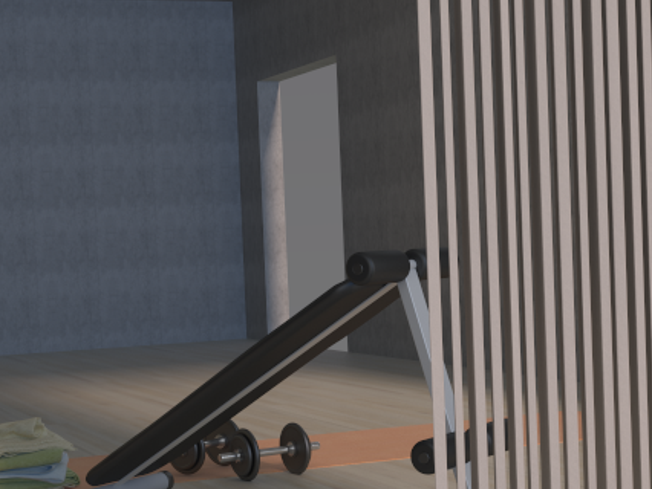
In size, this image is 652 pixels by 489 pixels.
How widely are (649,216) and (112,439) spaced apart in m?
3.85

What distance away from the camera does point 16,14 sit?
34.1 ft

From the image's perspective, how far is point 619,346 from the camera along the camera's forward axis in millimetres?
1966

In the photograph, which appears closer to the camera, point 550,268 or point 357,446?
point 550,268

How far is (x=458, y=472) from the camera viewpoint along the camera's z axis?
185cm

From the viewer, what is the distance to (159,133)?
35.7 feet

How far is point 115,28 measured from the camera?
10736mm

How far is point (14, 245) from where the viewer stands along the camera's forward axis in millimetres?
10364

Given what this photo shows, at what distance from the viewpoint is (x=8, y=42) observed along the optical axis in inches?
408

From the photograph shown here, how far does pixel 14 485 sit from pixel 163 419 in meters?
0.82

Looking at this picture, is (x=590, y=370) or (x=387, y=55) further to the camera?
(x=387, y=55)

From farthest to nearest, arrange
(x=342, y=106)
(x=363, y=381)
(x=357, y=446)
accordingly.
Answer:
(x=342, y=106)
(x=363, y=381)
(x=357, y=446)

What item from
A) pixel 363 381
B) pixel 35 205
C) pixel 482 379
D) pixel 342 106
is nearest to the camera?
pixel 482 379

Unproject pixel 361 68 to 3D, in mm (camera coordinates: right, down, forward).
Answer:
(230, -1167, 9111)

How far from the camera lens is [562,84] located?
193cm

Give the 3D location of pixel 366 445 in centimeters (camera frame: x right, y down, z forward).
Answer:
(15, 76, 512)

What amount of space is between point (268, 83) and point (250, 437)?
21.9ft

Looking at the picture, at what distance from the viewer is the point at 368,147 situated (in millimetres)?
9075

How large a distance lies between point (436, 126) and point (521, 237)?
638cm

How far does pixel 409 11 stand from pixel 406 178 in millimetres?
1023

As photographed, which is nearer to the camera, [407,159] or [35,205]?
[407,159]

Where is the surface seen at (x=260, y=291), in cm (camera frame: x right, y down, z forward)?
(-52, 37, 1086)

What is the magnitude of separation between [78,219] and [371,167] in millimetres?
2735
